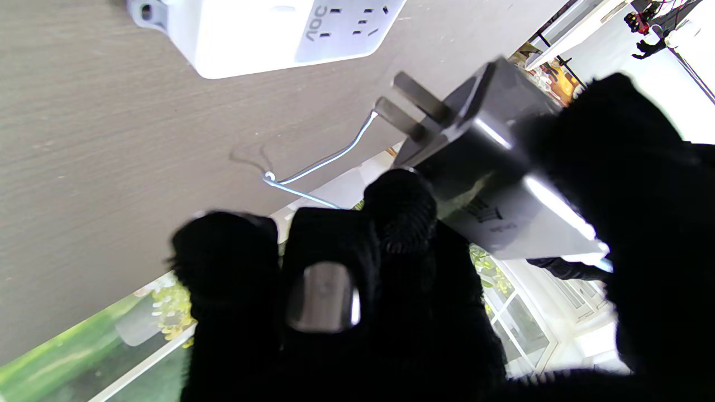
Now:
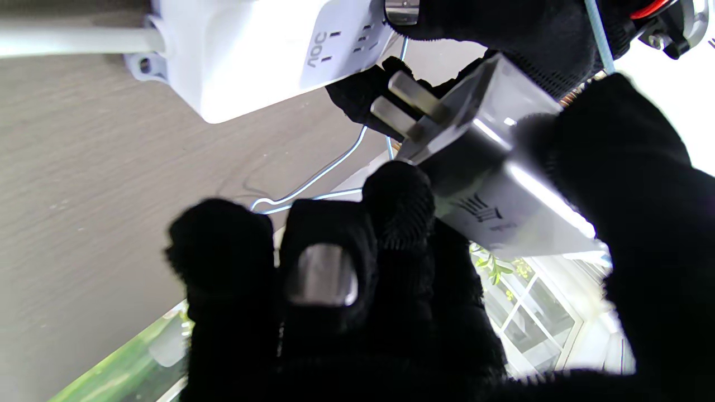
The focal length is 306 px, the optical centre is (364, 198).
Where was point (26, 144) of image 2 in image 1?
[18, 73]
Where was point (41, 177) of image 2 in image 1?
[28, 111]
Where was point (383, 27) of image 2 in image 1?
[384, 14]
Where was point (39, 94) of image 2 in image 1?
[38, 22]
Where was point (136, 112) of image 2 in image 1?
[131, 61]
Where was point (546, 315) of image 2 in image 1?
[522, 332]
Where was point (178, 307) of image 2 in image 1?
[152, 286]
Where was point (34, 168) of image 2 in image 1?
[22, 101]
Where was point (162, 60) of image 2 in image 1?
[163, 8]
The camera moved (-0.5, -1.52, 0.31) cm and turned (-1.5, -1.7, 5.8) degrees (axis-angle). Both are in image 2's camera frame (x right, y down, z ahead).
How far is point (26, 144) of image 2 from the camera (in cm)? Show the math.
Same point in image 1: (18, 73)
Lens distortion: too large to triangulate
Estimated depth ≈ 10.1 cm
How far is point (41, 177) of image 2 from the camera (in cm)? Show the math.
Same point in image 1: (28, 111)
Lens distortion: too large to triangulate
Estimated depth ≈ 11.5 cm
